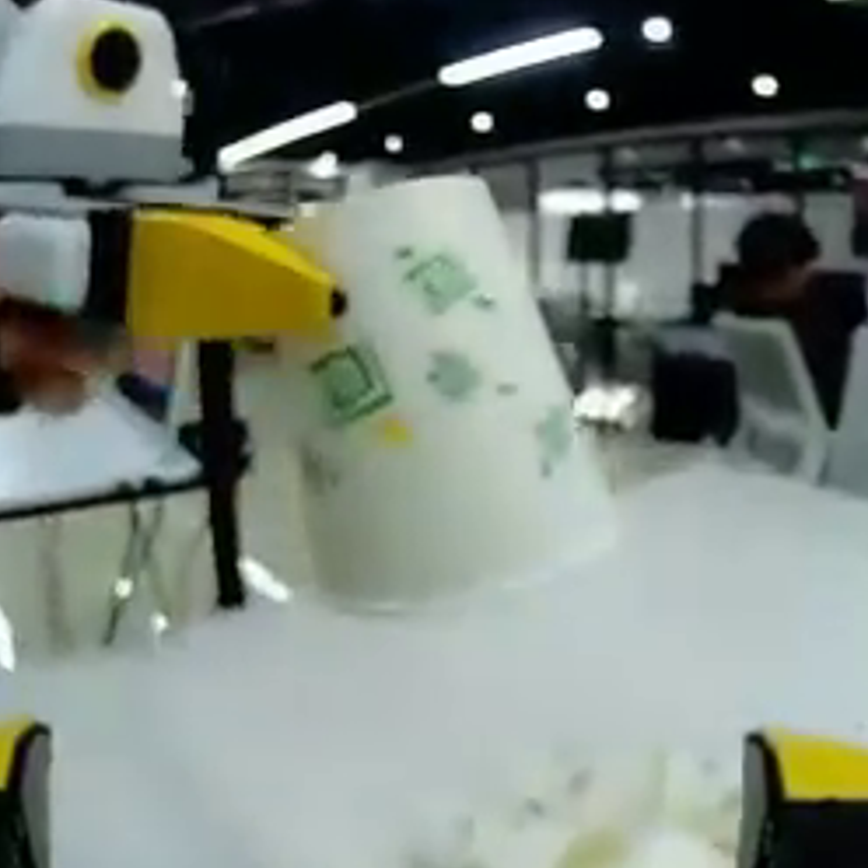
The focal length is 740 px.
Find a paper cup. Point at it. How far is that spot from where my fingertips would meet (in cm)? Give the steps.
Where the fingertips would meet: pixel (449, 712), depth ≈ 12.8 cm
Paper cup: pixel (456, 484), depth ≈ 14.1 cm
Ahead = object depth − fingertip depth = 14.1 − 12.8 = 1.3 cm
Right of the fingertips ≈ 0.2 cm
Down from the fingertips ≈ -4.1 cm
Total distance = √(ahead² + right² + down²) = √(1.3² + 0.2² + (-4.1)²) = 4.3 cm
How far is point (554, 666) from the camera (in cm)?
57.4
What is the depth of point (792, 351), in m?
1.920
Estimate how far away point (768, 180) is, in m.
5.024
